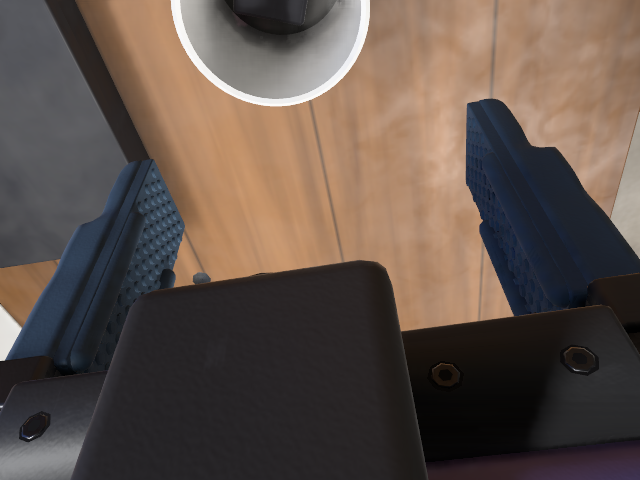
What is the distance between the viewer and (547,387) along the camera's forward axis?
2.52 inches

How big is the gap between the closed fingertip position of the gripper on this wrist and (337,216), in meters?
0.269

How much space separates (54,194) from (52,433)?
0.333 m

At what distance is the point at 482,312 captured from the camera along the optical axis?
0.513m

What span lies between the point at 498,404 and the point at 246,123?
32.9 centimetres

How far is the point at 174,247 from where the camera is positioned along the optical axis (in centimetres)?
15.8

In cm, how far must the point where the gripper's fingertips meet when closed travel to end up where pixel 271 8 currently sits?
17.1

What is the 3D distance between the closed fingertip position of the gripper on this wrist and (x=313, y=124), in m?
0.219

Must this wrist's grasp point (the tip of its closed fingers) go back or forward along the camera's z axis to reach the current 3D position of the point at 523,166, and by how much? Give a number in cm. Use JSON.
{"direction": "back", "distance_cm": 4.3}

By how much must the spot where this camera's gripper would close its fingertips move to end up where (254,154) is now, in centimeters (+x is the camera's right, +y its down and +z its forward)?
(-4.9, -4.4, 22.6)

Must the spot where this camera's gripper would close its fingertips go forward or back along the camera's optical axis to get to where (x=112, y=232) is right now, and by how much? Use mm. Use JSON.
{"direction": "back", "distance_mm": 31}

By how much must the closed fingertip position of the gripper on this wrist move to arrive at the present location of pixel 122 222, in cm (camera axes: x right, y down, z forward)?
(-5.0, 1.8, -2.8)

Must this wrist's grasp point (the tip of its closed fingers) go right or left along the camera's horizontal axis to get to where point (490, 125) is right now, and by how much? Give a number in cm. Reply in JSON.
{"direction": "right", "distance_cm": 4.7}

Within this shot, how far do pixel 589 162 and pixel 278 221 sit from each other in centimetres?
25.8

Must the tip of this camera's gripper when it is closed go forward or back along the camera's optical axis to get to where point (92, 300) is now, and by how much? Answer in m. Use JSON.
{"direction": "back", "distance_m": 0.048}

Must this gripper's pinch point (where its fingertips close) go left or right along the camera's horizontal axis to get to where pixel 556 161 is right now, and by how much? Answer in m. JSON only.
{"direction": "right", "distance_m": 0.057}

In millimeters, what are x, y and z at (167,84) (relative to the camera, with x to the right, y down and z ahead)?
(-106, -109, 344)

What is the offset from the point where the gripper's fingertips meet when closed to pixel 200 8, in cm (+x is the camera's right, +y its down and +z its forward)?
(-6.0, -9.8, 10.0)

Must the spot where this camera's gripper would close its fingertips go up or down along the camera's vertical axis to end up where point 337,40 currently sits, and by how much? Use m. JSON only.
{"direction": "up", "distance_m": 0.086}

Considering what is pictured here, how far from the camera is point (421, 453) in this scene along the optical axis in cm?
4.1
